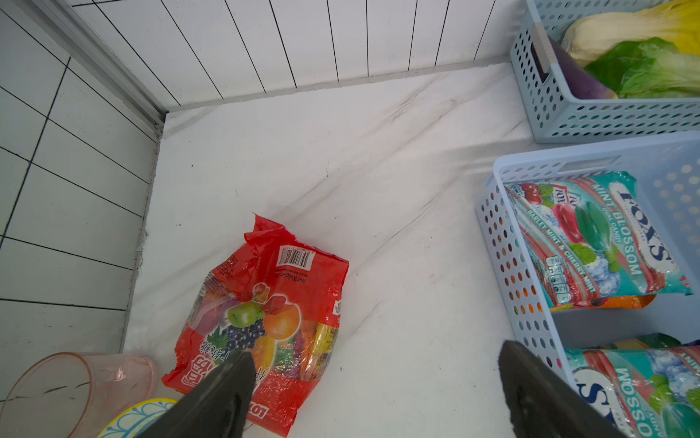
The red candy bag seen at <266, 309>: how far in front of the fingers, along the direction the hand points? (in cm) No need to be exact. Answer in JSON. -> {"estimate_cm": 12}
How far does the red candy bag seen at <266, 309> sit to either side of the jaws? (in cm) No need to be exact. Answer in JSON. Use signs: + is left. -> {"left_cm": 9}
